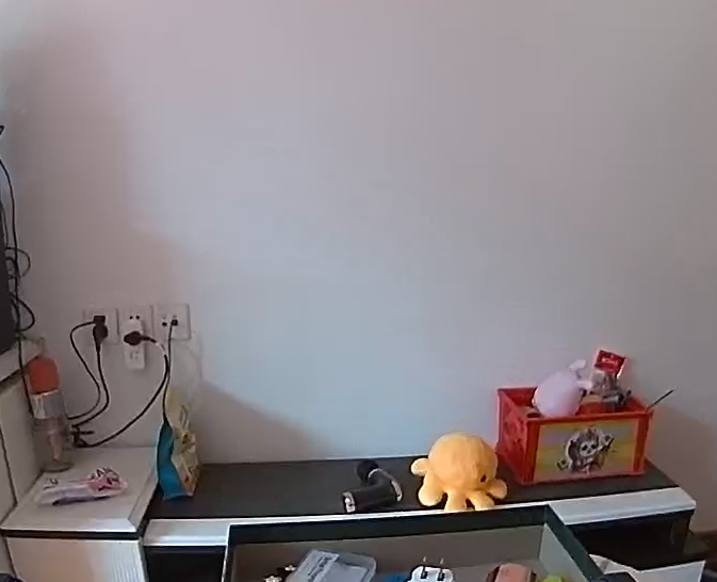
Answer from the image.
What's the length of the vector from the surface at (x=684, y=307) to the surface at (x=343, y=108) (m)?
Measured point to point, the surface at (x=684, y=307) and the surface at (x=343, y=108) are 1.01 m apart.
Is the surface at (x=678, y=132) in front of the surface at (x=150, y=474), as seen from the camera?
no
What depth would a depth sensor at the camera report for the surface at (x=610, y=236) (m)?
The depth of the surface at (x=610, y=236) is 1.56 m.
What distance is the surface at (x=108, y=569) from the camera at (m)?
Along the camera's viewing axis, the surface at (x=108, y=569) is 1.13 m out.
